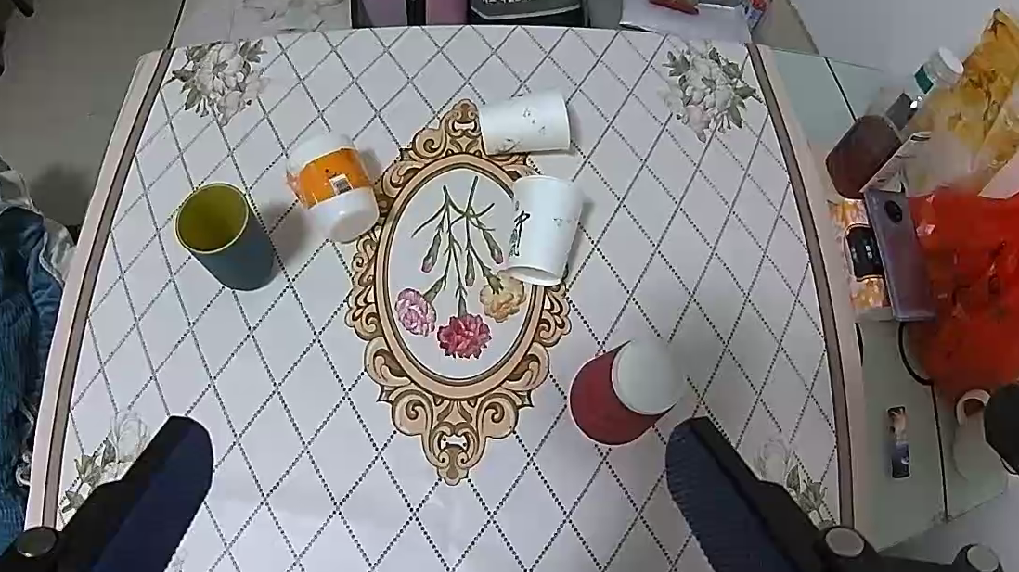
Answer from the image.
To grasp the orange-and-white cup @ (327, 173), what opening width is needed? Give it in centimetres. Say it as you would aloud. seven centimetres
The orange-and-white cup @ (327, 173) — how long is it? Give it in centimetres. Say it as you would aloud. eleven centimetres
